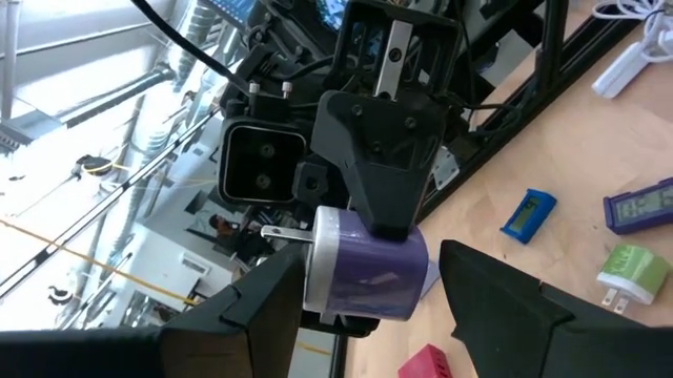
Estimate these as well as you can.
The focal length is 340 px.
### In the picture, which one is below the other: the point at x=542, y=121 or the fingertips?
In the picture, the fingertips are below the point at x=542, y=121.

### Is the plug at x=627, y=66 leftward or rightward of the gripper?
The answer is right.

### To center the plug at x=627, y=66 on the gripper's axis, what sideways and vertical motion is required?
Move 0.309 m right and 0.059 m up.

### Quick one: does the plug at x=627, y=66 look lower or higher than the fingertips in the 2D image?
In the 2D image, the plug at x=627, y=66 appears higher than the fingertips.

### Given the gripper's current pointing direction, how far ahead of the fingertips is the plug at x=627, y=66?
Something like 0.305 m.

